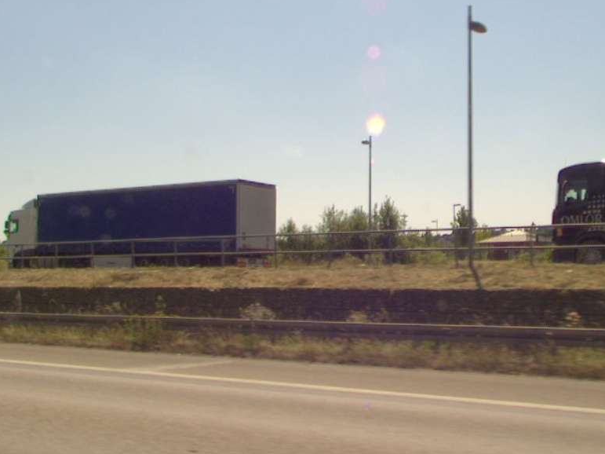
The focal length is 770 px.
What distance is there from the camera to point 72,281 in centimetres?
2585

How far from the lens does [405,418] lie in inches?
344

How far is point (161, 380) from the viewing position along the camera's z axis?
12.7 metres

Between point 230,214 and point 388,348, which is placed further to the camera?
point 230,214

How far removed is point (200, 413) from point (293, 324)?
6957 millimetres

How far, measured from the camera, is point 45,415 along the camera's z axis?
921cm

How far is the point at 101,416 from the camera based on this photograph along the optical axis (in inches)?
358

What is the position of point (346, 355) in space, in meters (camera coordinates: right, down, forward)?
(0.88, 2.44, 15.04)

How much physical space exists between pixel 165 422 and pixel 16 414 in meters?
1.94

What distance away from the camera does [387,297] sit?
714 inches

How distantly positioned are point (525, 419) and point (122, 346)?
12.1m

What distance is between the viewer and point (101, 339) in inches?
772

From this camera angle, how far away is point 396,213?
5474 centimetres

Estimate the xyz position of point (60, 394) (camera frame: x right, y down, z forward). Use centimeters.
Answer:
(-339, 228, 1104)

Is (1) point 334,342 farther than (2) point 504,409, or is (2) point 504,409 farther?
(1) point 334,342

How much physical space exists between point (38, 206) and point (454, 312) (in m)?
29.9

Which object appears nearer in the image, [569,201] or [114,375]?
[114,375]

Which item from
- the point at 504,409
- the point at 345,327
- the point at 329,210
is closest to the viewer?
the point at 504,409

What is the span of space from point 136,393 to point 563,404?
5.90m

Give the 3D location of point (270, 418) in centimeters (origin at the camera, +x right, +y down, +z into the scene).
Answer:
(-37, 214, 891)

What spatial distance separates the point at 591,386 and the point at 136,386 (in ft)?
22.8

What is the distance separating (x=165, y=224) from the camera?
35.7 meters

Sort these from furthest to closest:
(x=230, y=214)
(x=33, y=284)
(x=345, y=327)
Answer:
(x=230, y=214) > (x=33, y=284) > (x=345, y=327)
